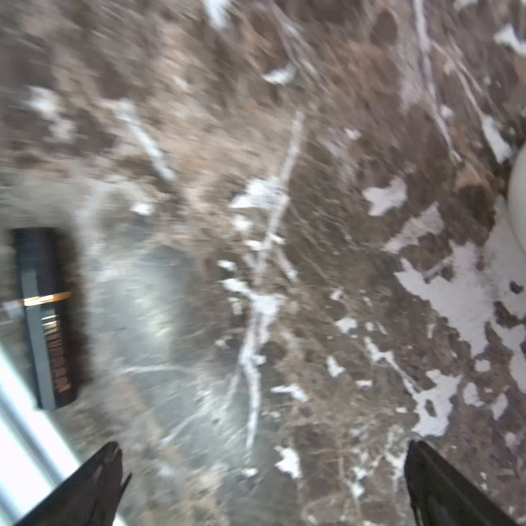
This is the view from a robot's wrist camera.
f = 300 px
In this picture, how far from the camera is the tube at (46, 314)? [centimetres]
14.3 centimetres
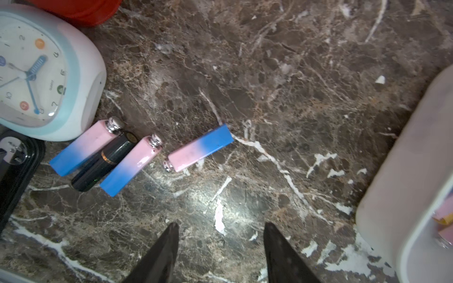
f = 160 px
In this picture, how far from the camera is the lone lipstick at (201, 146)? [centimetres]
16.5 centimetres
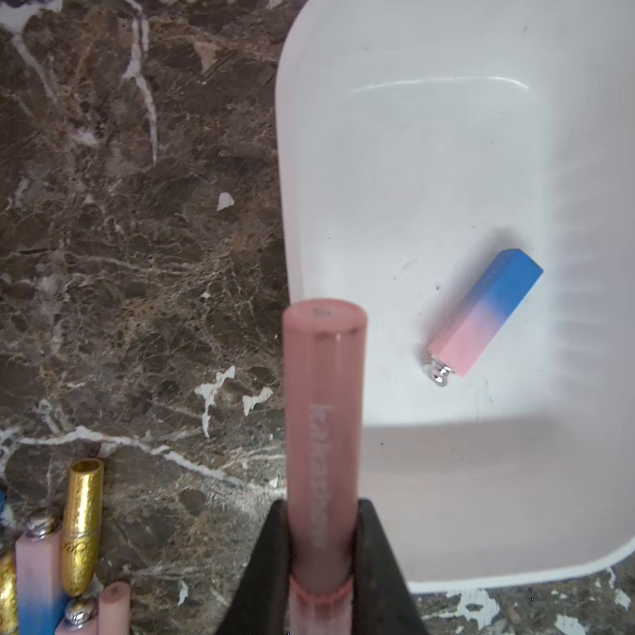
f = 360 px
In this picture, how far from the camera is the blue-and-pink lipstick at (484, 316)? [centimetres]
19.0 centimetres
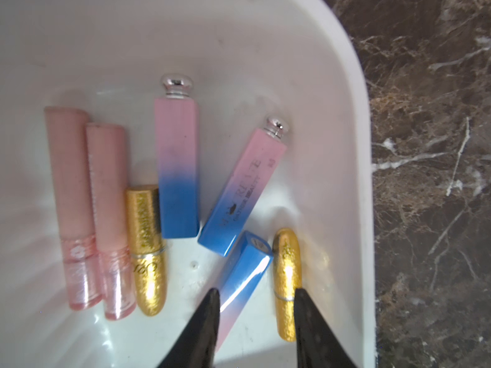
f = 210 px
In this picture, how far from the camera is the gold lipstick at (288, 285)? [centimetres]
13.1 centimetres
